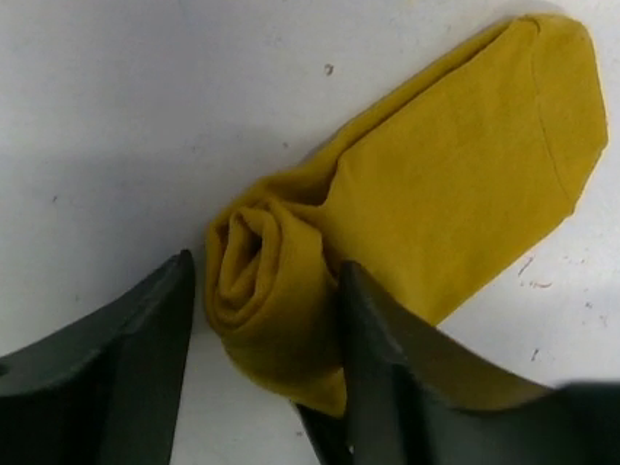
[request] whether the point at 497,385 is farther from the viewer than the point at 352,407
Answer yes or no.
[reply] No.
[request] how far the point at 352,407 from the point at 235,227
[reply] About 5.2cm.
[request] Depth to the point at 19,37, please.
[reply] About 11.3cm.
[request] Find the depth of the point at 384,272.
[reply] About 16.9cm.
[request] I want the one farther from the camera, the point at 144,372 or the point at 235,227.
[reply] The point at 235,227.
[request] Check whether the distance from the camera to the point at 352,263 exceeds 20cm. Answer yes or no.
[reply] No.
